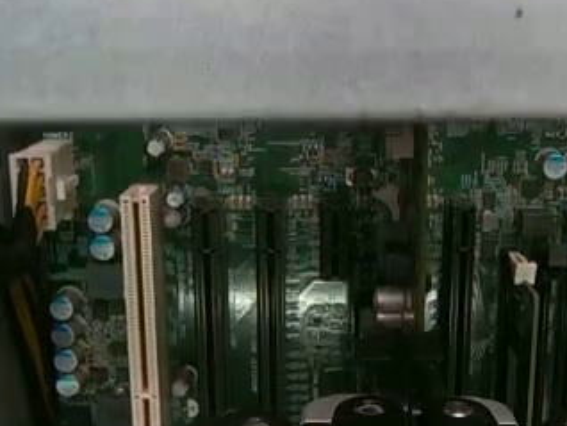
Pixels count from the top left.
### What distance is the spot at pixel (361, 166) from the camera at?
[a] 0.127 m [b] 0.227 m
b

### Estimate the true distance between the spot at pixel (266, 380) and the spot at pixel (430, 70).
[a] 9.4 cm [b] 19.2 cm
b

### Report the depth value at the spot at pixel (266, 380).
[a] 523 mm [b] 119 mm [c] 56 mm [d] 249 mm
d

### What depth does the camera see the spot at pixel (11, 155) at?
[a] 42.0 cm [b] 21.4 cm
b

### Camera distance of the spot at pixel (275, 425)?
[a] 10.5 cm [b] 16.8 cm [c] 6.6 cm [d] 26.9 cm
a

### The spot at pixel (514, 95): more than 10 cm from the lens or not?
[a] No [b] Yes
a

